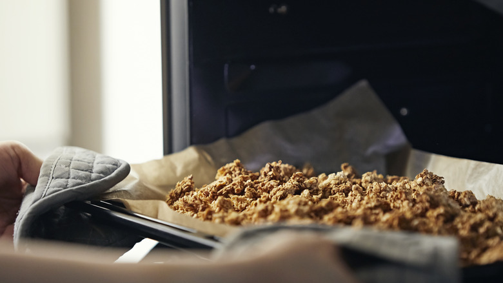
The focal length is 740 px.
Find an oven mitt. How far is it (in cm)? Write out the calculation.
Pixel: (65, 189)
Opposite edges: (20, 249), (108, 157)
Span in the image = √((108 − 20)² + (249 − 157)²) = 127 px
Physical span ≈ 16.0 cm
Distance from the camera = focal length × physical span / span in the image = 740 × 16.0 / 127 = 93.2 cm
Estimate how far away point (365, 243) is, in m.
0.659
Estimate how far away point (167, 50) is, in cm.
135.9
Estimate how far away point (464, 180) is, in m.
1.112
